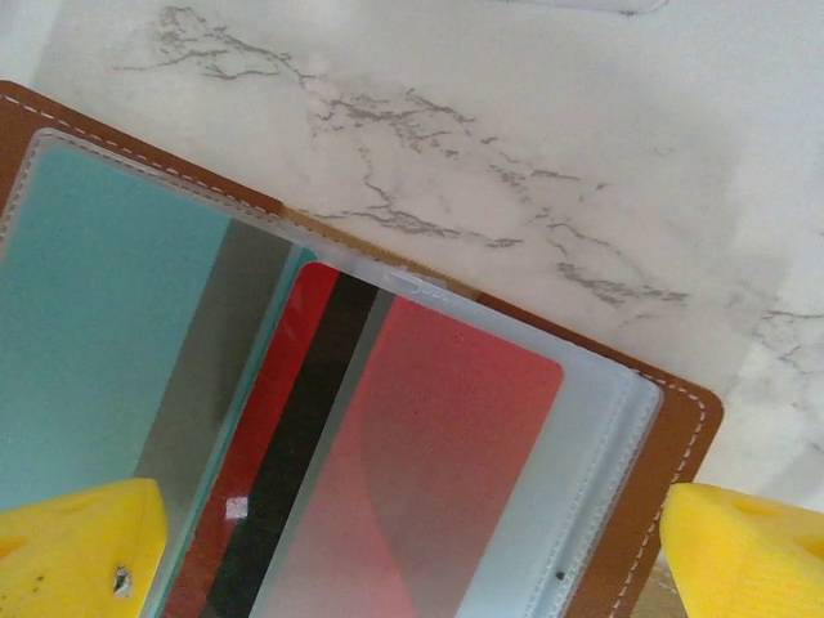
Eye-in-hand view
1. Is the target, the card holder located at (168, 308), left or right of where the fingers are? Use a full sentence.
To reach the card holder located at (168, 308), the hand has to go left.
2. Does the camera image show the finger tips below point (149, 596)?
No.
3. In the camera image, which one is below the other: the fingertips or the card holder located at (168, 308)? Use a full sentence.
The fingertips appear below the card holder located at (168, 308) in the camera image.
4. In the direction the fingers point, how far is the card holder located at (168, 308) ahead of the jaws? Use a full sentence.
The approach depth from the fingertips to the card holder located at (168, 308) is about 1.8 cm.
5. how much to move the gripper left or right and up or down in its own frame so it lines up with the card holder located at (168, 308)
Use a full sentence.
The alignment correction needed for the card holder located at (168, 308) in the gripper frame is 4.7 cm to the left and 3.2 cm up.
